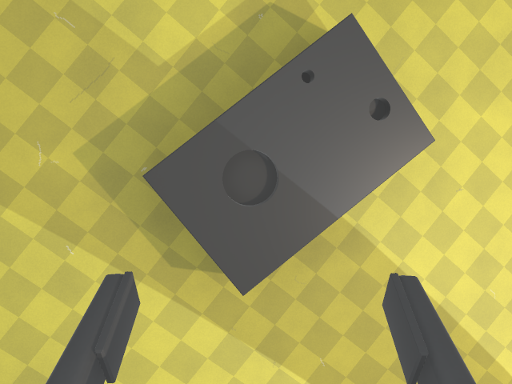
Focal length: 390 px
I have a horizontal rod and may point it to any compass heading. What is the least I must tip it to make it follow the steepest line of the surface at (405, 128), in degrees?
0 deg

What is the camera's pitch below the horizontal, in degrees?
79 deg

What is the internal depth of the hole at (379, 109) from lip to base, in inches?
0.2 inches

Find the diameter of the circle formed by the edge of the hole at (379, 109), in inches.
0.4 inches

